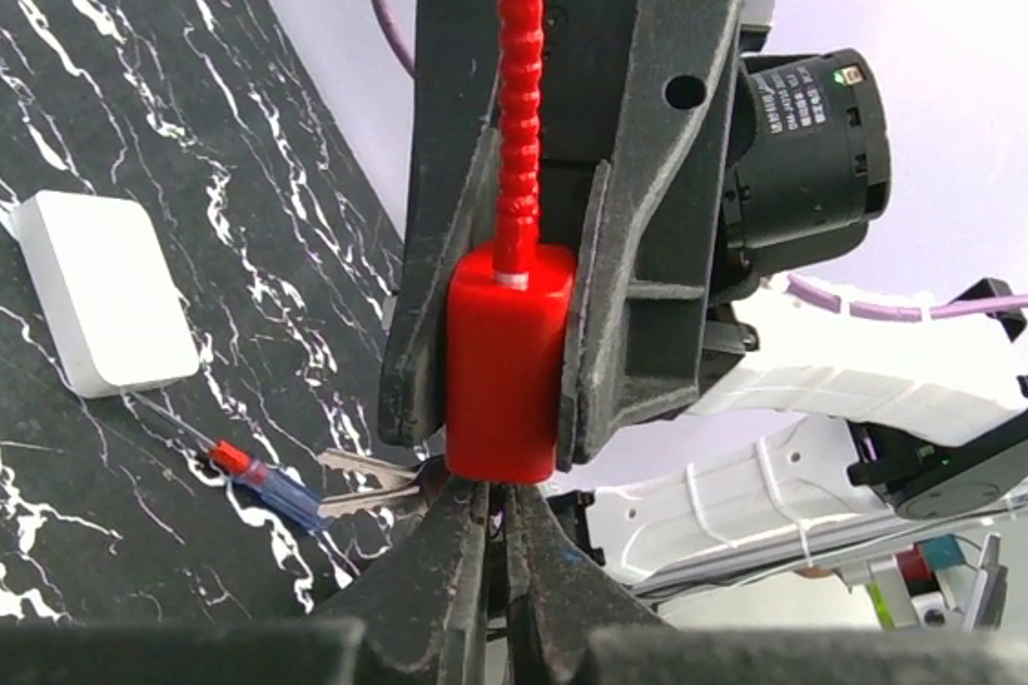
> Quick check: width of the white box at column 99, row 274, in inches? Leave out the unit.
2.8
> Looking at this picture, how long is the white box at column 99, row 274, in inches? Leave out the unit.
4.2
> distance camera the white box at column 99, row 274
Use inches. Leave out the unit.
15.8
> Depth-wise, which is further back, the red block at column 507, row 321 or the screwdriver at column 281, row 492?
screwdriver
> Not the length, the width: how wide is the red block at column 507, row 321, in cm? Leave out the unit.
1.6
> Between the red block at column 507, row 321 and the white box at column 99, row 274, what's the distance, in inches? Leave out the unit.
14.2
